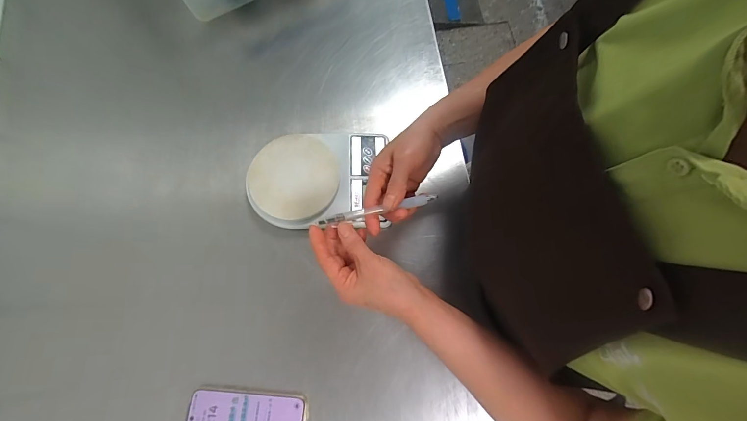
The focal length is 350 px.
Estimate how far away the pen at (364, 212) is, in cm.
40.9
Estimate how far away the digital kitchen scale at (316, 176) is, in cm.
54.2
